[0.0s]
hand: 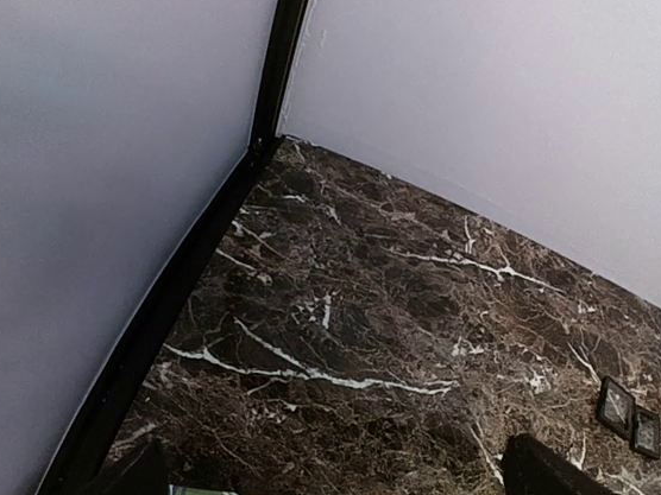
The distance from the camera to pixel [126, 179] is 28.8 cm.
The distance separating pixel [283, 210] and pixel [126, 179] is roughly 21.7 cm.
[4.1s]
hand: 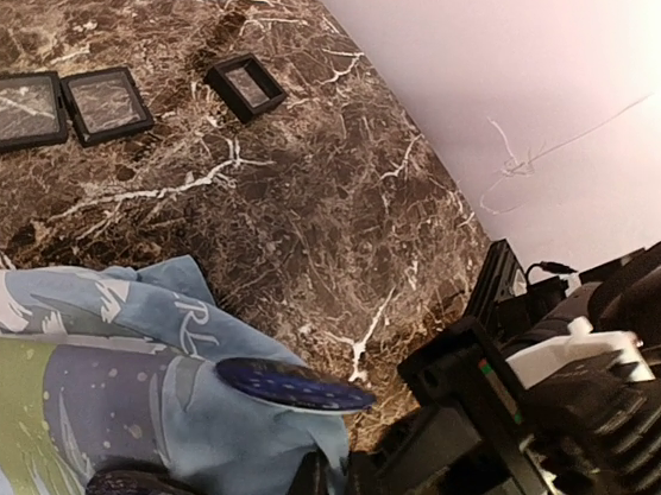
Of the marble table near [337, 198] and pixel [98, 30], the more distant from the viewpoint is the marble table near [337, 198].
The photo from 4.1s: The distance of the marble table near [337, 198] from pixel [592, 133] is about 47.3 cm.
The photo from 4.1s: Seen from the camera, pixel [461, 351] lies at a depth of 13.9 cm.
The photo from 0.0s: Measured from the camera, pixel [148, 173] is 31.9 cm away.
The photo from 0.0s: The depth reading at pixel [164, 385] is 31.9 cm.
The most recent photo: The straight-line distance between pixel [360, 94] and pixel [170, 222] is 39.2 cm.
